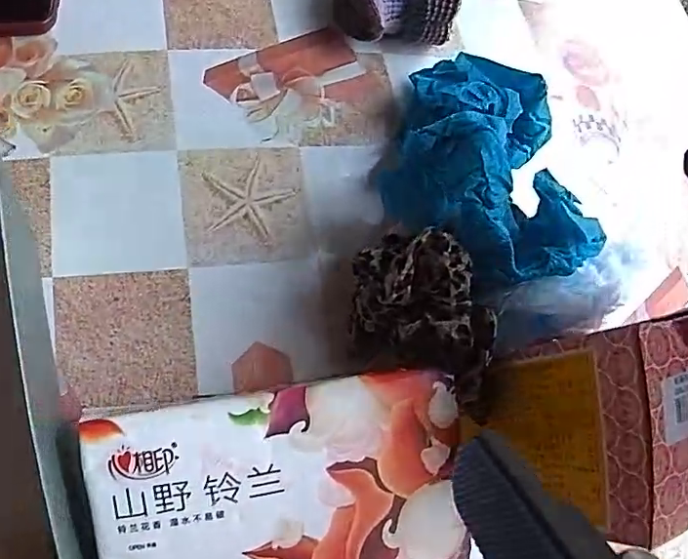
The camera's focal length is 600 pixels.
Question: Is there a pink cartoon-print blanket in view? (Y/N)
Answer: N

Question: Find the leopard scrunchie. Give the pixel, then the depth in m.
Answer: (416, 292), 0.256 meters

